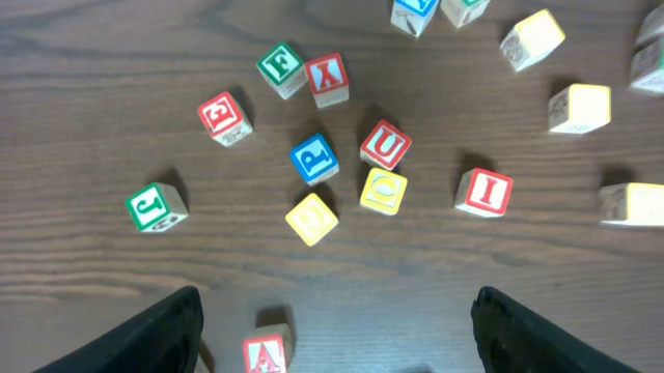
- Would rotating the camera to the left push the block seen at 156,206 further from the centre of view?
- No
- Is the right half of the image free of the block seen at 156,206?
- Yes
